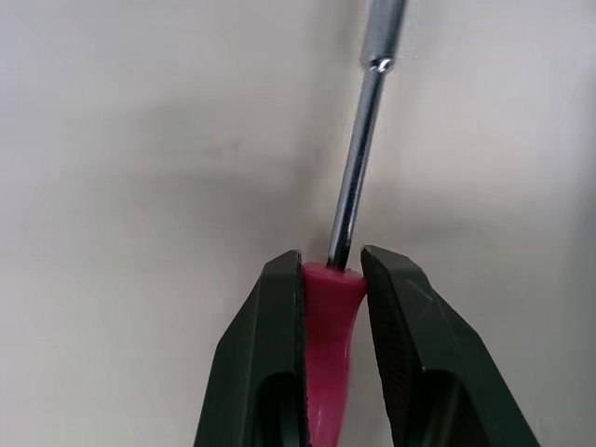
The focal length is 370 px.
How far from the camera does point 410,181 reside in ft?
0.376

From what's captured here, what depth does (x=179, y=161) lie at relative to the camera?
4.25 inches

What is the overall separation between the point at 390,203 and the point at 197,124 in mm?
63

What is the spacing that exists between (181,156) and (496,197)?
0.100m

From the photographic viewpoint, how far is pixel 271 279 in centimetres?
7.7

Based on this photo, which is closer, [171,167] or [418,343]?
[418,343]

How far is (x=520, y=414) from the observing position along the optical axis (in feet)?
0.181

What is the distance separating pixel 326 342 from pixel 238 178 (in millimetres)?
53

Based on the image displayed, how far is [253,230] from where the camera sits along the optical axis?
11.1 cm

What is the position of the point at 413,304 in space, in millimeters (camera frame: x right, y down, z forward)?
(21, 15, 69)

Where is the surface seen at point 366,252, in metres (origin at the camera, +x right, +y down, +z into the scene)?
(0.016, 0.007, 0.092)

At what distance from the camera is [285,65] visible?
0.362ft

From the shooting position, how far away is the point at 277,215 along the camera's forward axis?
0.368 feet

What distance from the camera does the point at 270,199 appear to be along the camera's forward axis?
112mm

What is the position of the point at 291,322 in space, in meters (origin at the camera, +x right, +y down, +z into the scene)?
(-0.002, 0.018, 0.066)

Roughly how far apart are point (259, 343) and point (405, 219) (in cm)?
6.9

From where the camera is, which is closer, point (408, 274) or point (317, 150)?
point (408, 274)

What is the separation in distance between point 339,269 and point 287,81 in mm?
59

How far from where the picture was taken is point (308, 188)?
113mm
